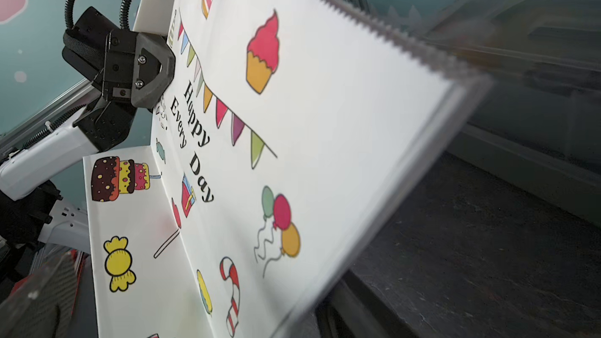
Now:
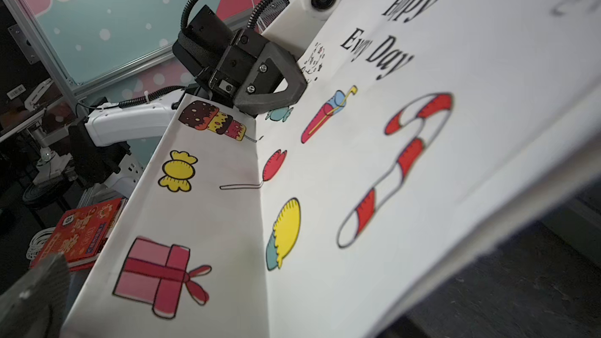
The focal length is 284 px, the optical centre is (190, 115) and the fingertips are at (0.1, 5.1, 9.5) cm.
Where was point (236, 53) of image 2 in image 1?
[114, 57]
